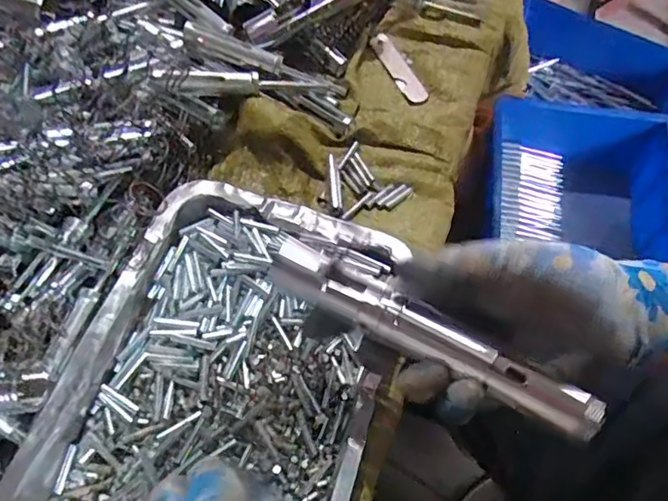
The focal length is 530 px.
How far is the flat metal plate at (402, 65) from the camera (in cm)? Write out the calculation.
Opposite edges: (377, 35), (422, 104)
Physical size: about 7.3 cm
Size in pixels = sqrt((422 - 377)^2 + (104 - 35)^2) = 82 px
Depth = focal length * physical size / size in pixels = 530 * 7.3 / 82 = 47.2 cm
